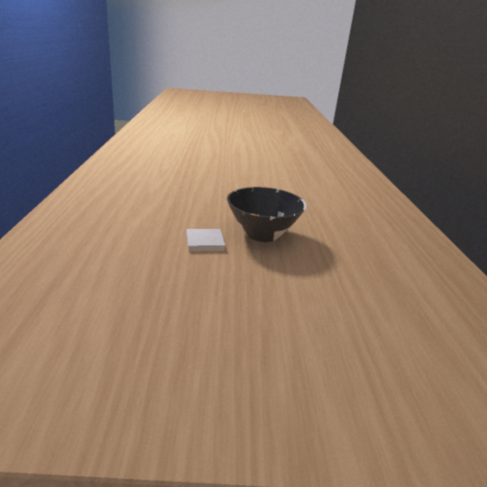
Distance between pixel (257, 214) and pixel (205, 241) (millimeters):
109 millimetres
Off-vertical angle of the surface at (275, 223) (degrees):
27 degrees
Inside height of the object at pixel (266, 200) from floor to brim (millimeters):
44 millimetres
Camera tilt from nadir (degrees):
62 degrees
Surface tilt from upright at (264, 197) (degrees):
28 degrees
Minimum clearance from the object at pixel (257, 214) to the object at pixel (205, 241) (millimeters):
26 millimetres
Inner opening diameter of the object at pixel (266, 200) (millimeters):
104 millimetres
